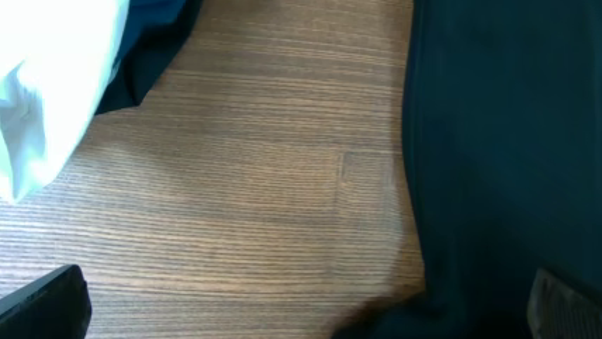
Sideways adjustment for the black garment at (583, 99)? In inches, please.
Right by 8.3 in.

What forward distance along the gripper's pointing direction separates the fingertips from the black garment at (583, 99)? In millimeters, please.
259 mm.

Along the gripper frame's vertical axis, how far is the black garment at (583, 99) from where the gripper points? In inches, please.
Down by 2.5 in.

